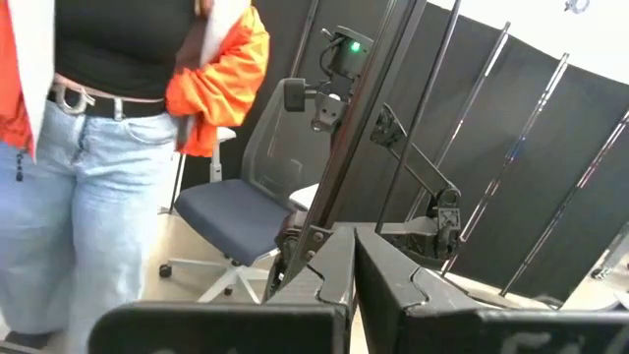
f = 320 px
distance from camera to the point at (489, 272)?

Approximately 2.368m.

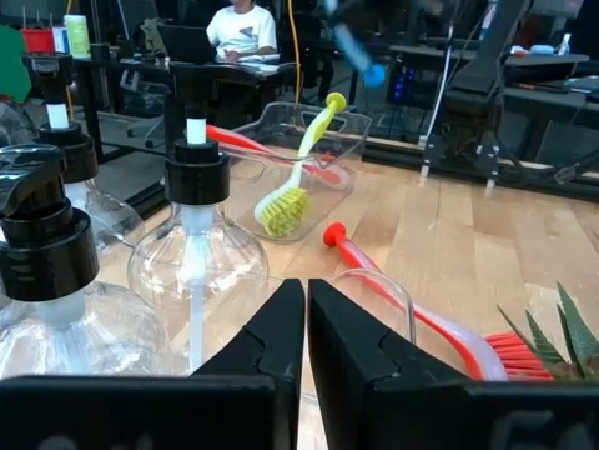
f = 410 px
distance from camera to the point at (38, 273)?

Approximately 0.113m.

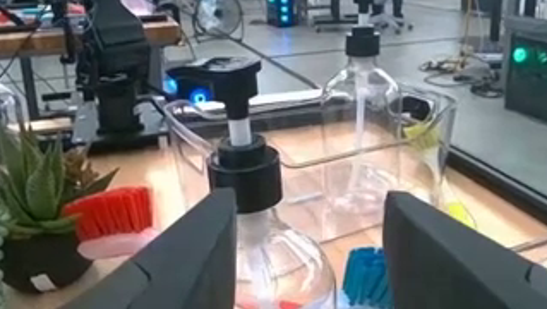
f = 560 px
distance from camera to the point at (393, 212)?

Approximately 0.100m.

